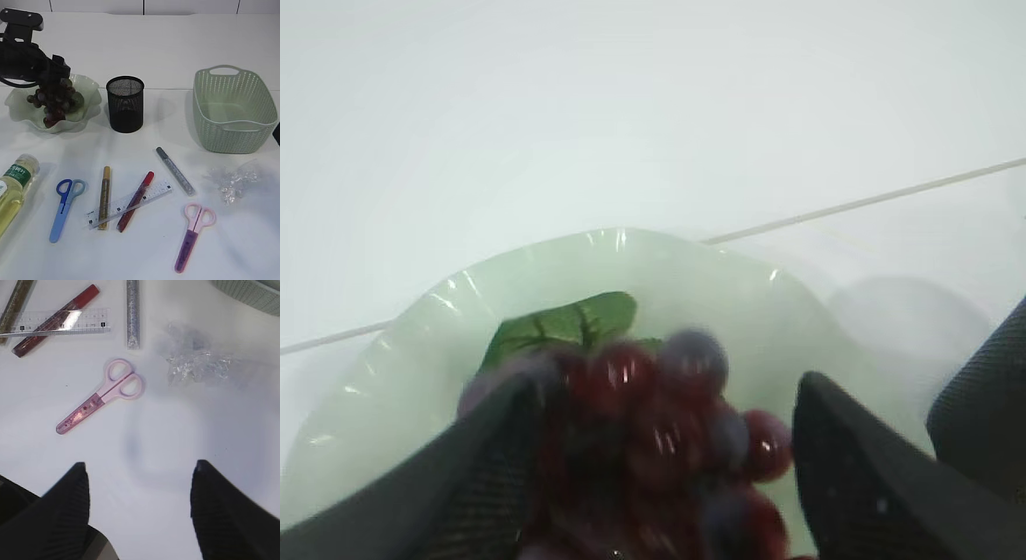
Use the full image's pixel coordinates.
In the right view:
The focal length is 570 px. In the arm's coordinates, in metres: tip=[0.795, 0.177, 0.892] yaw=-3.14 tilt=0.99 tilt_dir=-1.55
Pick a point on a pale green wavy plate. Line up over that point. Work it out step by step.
Pale green wavy plate: at (432, 316)
Spot straight below the gripper: (669, 535)
Offset right in the picture ≈ -0.091 m
Offset up in the picture ≈ 0.068 m
Picture right, in the arm's axes = (cos(yaw), sin(yaw)) = (cos(-3.14), sin(-3.14)) = (-1.000, -0.002)
Picture up, in the arm's axes = (-sin(yaw), cos(yaw)) = (0.002, -1.000)
Move = offset right × picture right + offset up × picture up = -0.091 × (-1.000, -0.002) + 0.068 × (0.002, -1.000) = (0.091, -0.068) m
Goal = tip + move = (0.795, 0.177) + (0.091, -0.068) = (0.886, 0.109) m
Length of the move = √(0.091² + (-0.068)²) = 0.114 m
Already lined up (within 0.02 m)? 0.114 ≥ 0.02, so no
